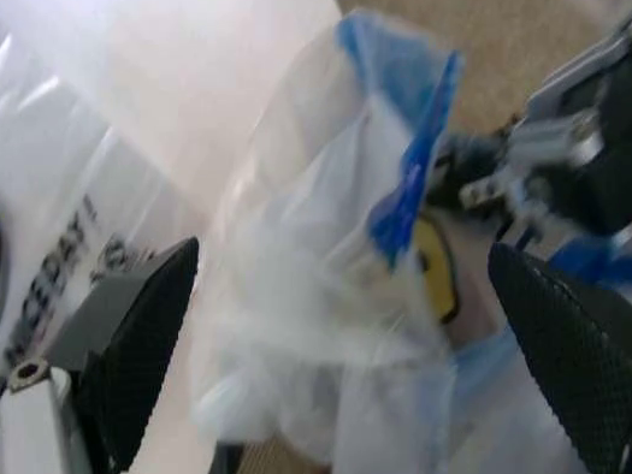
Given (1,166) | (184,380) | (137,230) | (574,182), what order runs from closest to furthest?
(574,182)
(1,166)
(137,230)
(184,380)

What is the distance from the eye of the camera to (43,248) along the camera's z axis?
1.013 feet

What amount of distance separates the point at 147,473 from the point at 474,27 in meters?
0.691

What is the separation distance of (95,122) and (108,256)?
0.289 ft

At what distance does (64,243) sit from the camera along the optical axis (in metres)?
0.319

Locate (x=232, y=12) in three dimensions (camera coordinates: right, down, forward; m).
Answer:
(-0.097, -0.197, 0.464)

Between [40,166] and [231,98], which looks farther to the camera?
[231,98]

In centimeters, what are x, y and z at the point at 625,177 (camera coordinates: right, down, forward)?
(11.6, -1.7, 14.7)

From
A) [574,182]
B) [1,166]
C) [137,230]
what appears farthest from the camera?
[137,230]

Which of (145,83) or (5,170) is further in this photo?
(145,83)

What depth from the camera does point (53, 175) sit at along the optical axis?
30.4cm

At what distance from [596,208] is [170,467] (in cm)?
48.2

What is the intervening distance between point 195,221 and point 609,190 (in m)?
0.340

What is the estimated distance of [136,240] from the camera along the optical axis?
0.360 metres

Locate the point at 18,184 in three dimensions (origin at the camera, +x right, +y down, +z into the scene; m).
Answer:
(-0.222, -0.029, 0.289)

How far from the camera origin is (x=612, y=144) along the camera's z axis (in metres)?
0.147

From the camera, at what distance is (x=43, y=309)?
31.5cm

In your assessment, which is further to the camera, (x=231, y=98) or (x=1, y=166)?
(x=231, y=98)

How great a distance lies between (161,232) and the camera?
37.5 centimetres

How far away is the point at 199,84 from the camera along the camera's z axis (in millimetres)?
437

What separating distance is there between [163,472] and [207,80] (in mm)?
352

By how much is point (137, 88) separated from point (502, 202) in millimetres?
333

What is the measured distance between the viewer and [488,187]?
0.218 metres
